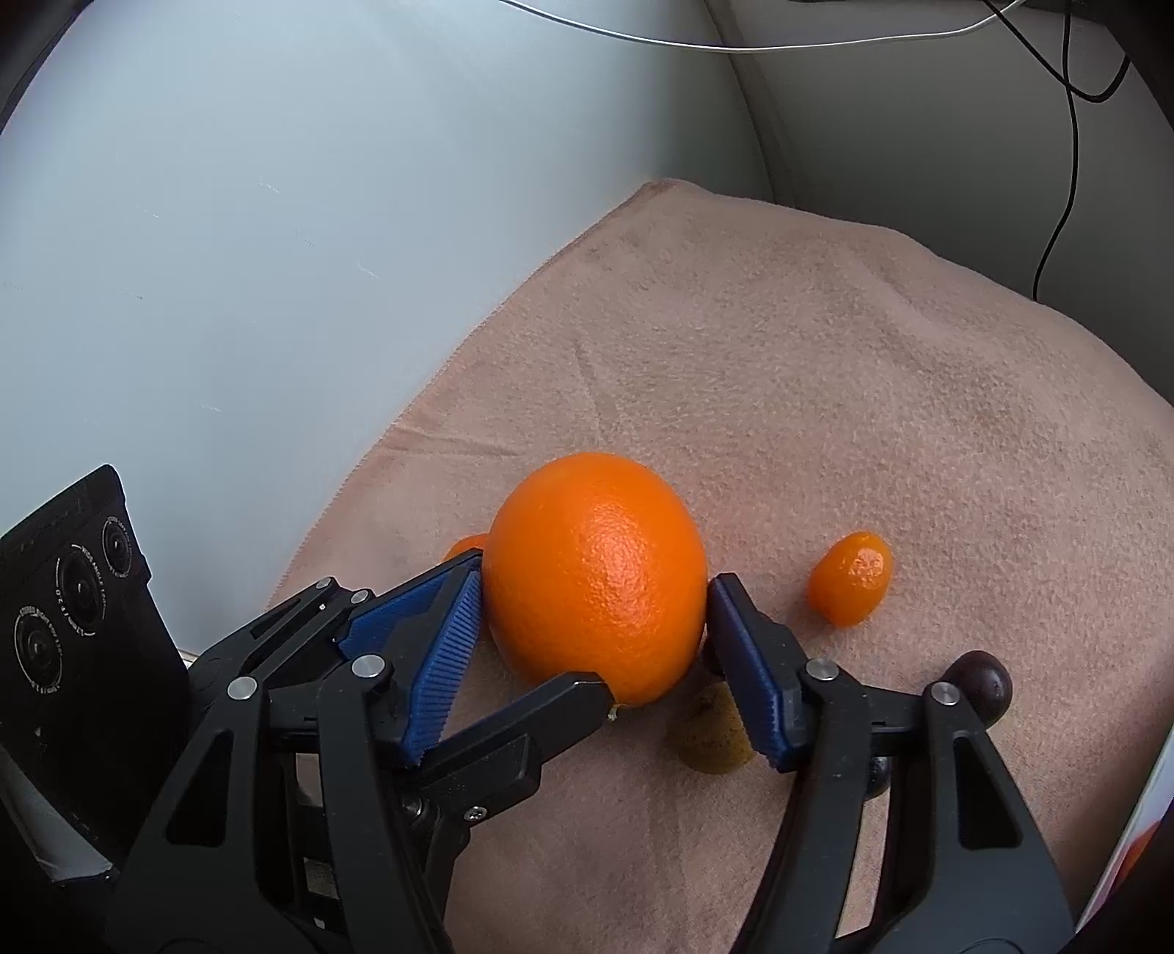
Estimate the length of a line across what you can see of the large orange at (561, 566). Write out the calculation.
Physical size ≈ 5.9 cm
Edge pixels: (483, 548), (705, 599)
Size in the image = √((705 - 483)² + (599 - 548)²) = 228 px
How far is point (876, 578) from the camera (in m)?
0.10
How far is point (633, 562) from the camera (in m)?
0.10
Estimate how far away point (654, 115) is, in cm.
24.7
